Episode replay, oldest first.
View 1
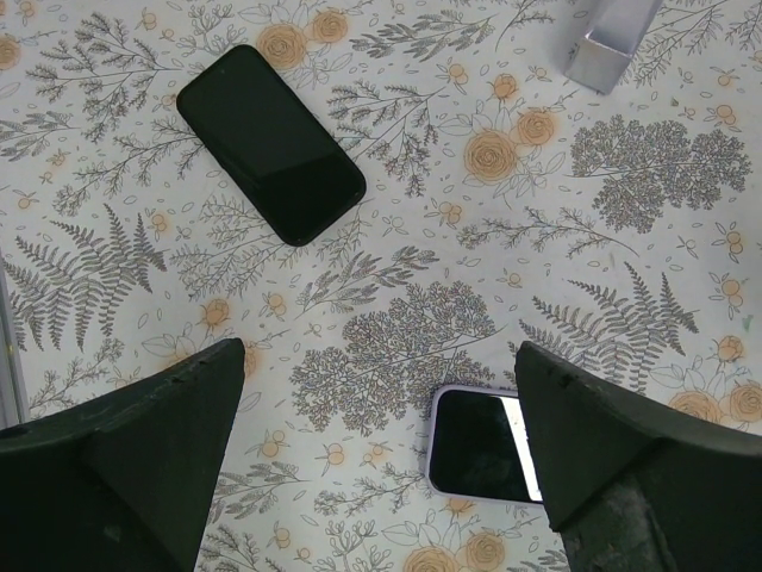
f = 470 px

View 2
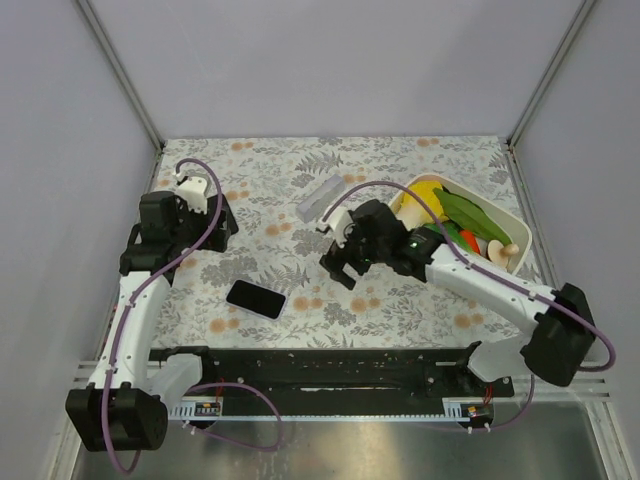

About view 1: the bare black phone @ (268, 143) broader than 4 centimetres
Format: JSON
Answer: {"value": true}
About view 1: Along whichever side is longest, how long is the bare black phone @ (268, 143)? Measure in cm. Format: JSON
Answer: {"value_cm": 15}
